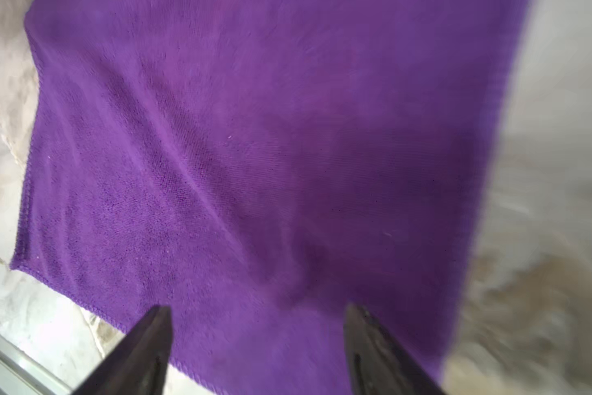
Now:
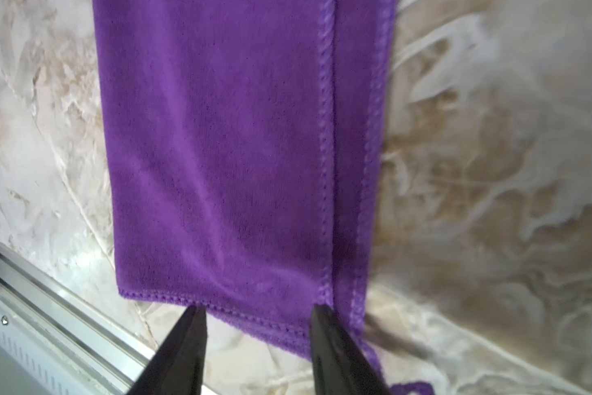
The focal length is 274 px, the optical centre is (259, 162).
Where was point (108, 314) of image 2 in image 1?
hidden
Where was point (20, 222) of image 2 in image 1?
out of view
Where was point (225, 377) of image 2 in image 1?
out of view
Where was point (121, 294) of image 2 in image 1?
hidden
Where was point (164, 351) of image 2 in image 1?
on the gripper
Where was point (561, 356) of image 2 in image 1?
out of view
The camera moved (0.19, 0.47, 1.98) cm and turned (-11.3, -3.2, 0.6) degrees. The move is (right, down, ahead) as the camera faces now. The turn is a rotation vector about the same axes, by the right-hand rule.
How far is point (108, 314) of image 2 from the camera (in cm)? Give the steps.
Same point in image 1: hidden, so can't triangulate
Depth by eye ≈ 21.2 cm
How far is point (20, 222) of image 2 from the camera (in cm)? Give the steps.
Same point in image 1: out of view, so can't triangulate
Depth by eye ≈ 24.7 cm
